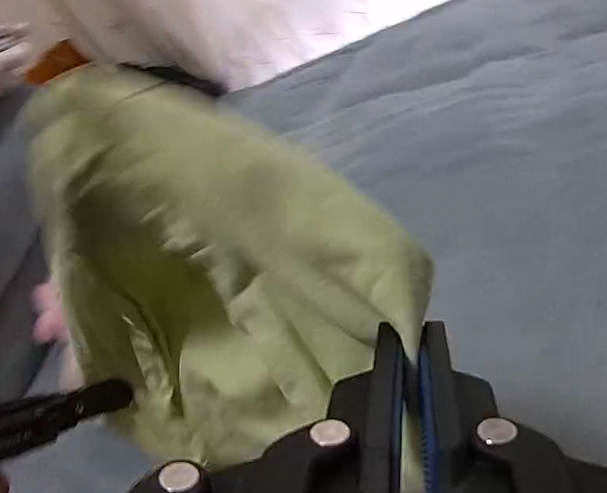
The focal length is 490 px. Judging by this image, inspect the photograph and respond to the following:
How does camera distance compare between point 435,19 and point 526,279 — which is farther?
point 435,19

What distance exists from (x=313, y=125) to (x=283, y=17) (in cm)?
50.4

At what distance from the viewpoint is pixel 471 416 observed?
8.4 centimetres

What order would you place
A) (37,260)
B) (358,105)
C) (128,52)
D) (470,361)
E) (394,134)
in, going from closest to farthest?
1. (470,361)
2. (394,134)
3. (358,105)
4. (37,260)
5. (128,52)

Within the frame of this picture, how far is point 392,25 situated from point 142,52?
81.6cm

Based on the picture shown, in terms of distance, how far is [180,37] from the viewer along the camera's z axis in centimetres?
128.1

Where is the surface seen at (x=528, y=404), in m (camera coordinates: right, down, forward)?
(0.133, 0.100, 0.267)

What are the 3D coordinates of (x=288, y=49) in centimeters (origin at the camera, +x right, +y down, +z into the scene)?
(-5.2, -50.4, 119.9)

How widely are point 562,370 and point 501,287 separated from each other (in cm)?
9.2

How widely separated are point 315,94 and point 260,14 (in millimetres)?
395

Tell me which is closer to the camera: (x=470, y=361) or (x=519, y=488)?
(x=519, y=488)

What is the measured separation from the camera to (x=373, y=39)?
3.219 ft

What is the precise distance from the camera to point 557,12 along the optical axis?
57.9cm

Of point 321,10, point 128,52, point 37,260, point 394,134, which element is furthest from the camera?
point 128,52

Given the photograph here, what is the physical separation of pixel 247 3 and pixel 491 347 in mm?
1106

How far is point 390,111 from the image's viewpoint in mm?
658

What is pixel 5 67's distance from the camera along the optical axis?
2.490 ft

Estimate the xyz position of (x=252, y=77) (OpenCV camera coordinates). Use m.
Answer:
(-0.156, -0.464, 1.310)

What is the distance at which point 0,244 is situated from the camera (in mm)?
813

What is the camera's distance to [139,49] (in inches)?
54.05

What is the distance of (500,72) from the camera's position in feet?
1.823

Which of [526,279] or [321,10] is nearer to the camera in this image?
[526,279]
